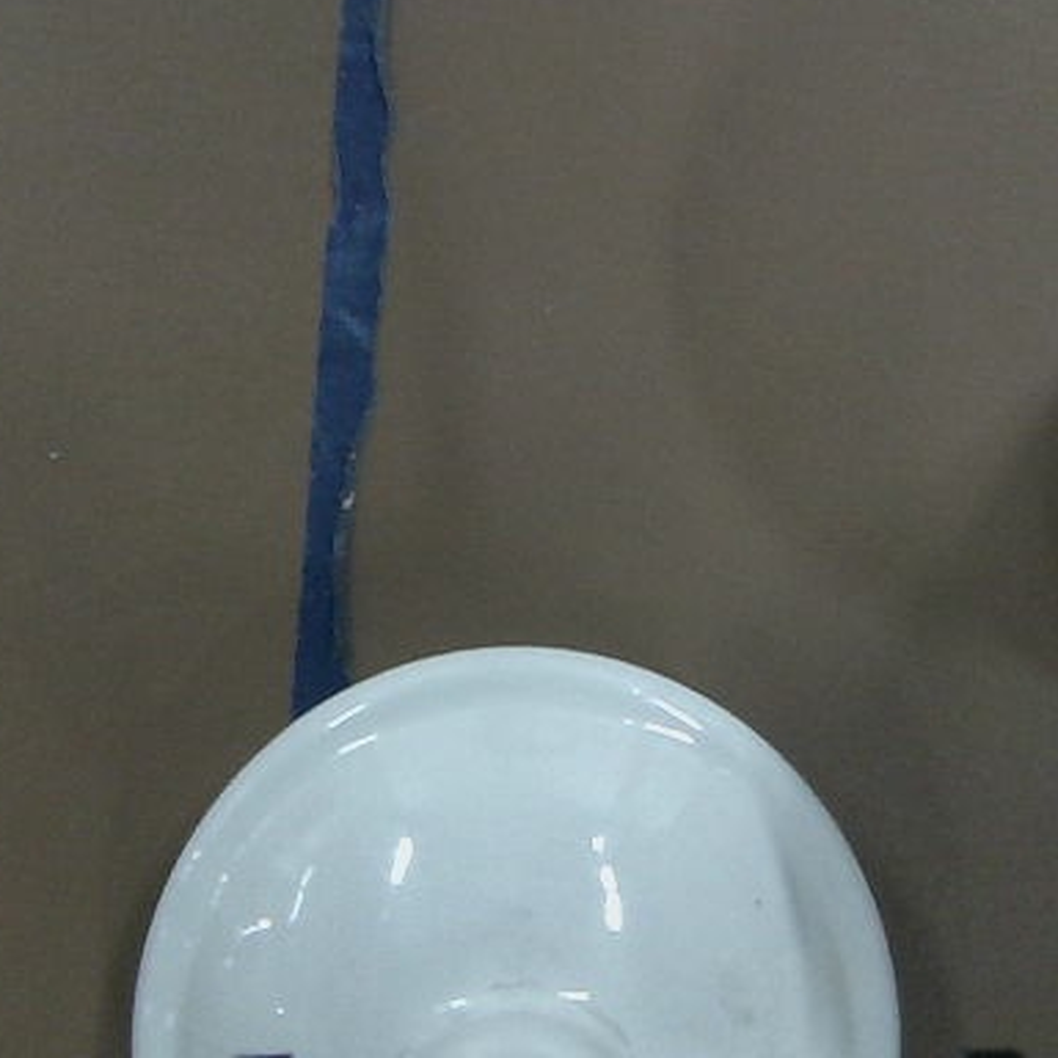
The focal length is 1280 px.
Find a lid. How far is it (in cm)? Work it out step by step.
Pixel: (519, 866)
Edges: (183, 852), (849, 852)
Span in pixels = 849 - 183 = 666 px
Physical span ≈ 9.4 cm
Distance = focal length × physical span / span in pixels = 1280 × 9.4 / 666 = 18.1 cm
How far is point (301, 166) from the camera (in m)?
0.202
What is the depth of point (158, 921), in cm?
18.1
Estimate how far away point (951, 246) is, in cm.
20.3
